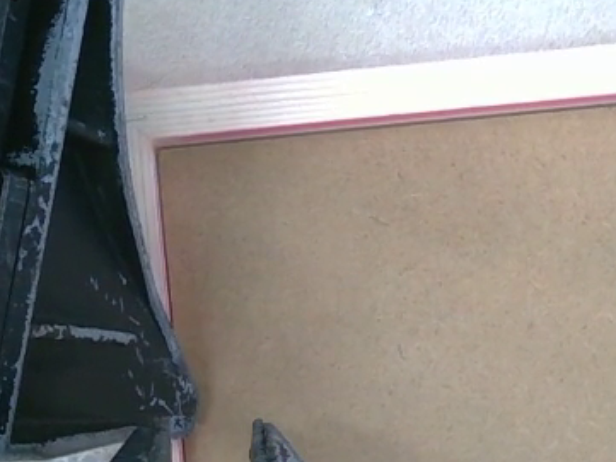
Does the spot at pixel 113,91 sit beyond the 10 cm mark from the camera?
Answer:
Yes
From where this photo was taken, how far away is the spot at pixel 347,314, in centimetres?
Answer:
Approximately 20.5 cm
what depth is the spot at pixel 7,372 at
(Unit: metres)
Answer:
Approximately 0.118 m
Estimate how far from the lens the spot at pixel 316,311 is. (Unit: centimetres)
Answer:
Approximately 20.5 cm
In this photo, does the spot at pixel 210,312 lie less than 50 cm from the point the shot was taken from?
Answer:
Yes
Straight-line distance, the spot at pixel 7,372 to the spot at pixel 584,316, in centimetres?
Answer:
Approximately 15.5 cm
